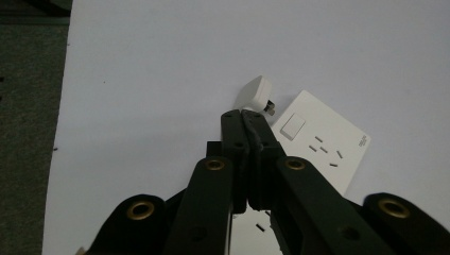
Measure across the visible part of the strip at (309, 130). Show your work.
Real span ≈ 8.4 cm
Endpoints: (282, 111), (357, 166)
Span in the image = √((357 − 282)² + (166 − 111)²) = 93 px
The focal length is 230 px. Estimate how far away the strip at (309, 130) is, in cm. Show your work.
Distance from the camera = focal length × real span / span in the image = 230 × 8.4 / 93 = 20.8 cm
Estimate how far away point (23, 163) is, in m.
0.82
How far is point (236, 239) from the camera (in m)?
0.17
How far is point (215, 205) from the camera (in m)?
0.06
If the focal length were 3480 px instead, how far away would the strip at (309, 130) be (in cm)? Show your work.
Distance from the camera = focal length × real span / span in the image = 3480 × 8.4 / 93 = 314.3 cm
